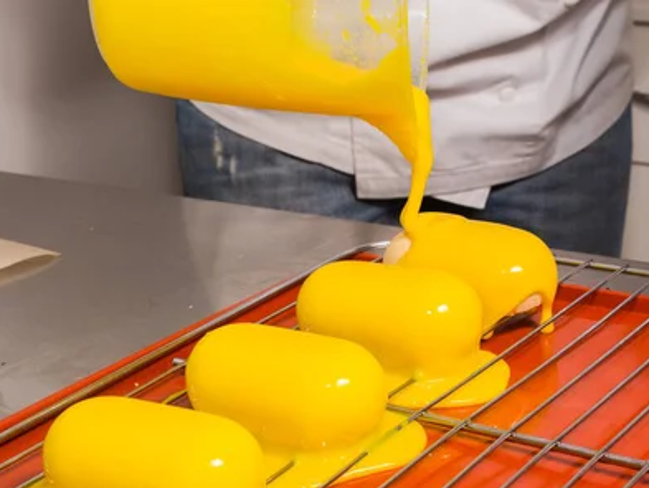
How far is the blue jeans from me, looking through this camera? A rough figure will do.
Depth: 1.3 metres.
Camera-to-surface at 504,80 range? A rough figure will do.
Maybe 1.3 metres.
From the camera, how far is the surface at 4,106? A rough figure will do.
Estimated at 1.4 metres.
Compare the depth of the surface at 47,204 and the surface at 30,427. Which is farther?
The surface at 47,204, I'd say.
how far the surface at 30,427 from the surface at 504,80
A rough figure will do.
Roughly 0.6 metres.
